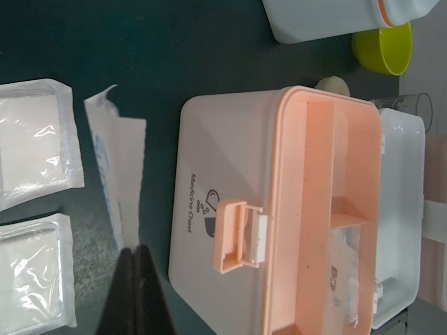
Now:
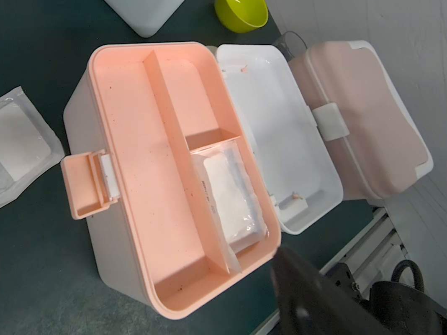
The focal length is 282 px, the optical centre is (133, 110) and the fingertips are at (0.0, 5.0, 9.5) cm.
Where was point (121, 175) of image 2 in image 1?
[272, 243]
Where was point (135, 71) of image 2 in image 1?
[302, 113]
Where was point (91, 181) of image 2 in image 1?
[234, 231]
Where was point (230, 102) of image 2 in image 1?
[377, 183]
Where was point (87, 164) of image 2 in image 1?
[236, 214]
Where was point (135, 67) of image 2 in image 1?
[300, 107]
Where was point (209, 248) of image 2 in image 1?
[304, 322]
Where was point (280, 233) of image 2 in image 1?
[369, 330]
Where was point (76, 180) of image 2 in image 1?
[226, 229]
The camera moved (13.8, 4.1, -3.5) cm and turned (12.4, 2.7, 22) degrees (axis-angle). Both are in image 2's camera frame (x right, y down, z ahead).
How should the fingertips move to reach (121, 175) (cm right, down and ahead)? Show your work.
Match in image 1: (272, 243)
Lens distortion: small
With the camera's turn undone = (272, 243) rotated by (-12.4, -2.7, -22) degrees = (325, 252)
Disparity in x = 325 - 121 = 204 px
Pixels from centre = 325 - 133 = 192 px
Depth = (focal length × move right - pixels from centre × move ahead) / disparity = (282 × 13.8 - 192 × (-3.5)) / 204 = (3891.6 - (-672)) / 204 = 4563.6 / 204 = 22.4 cm
Right of the camera ≈ -1.0 cm
Down from the camera ≈ 4.8 cm
Offset = (right, down, depth) - fingertips = (-1.0, 4.8, 22.4) - (0.0, 5.0, 9.5) = (-1.0, -0.2, 12.9) cm
Is that point where the fingertips would close? no
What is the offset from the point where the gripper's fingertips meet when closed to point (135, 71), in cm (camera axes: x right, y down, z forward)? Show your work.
Match in image 1: (302, 113)
Lens distortion: small
With the camera's turn undone = (302, 113) rotated by (-12.4, -2.7, -22) degrees = (285, 112)
Disparity in x = 285 - 135 = 150 px
Pixels from centre = 285 - 133 = 152 px
Depth = (focal length × move right - pixels from centre × move ahead) / disparity = (282 × 13.8 - 152 × (-3.5)) / 150 = (3891.6 - (-532)) / 150 = 4423.6 / 150 = 29.5 cm
Right of the camera ≈ 0.3 cm
Down from the camera ≈ -3.8 cm
Offset = (right, down, depth) - fingertips = (0.3, -3.8, 29.5) - (0.0, 5.0, 9.5) = (0.3, -8.8, 20.0) cm
Is that point where the fingertips would close? no
